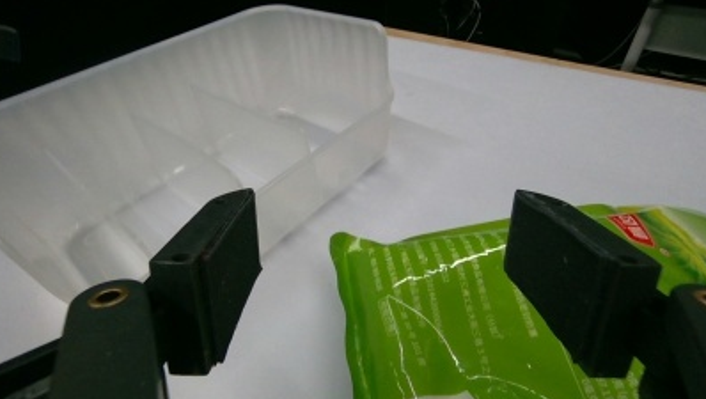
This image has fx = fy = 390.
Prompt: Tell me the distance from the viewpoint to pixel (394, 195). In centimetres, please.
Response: Approximately 26.8 cm

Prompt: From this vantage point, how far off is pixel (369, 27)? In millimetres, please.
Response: Approximately 261 mm

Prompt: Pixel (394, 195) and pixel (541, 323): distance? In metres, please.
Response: Approximately 0.130 m

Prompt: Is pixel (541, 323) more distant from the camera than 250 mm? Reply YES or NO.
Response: NO

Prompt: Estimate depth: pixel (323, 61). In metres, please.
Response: Approximately 0.305 m

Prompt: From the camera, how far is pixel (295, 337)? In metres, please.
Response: Approximately 0.195 m

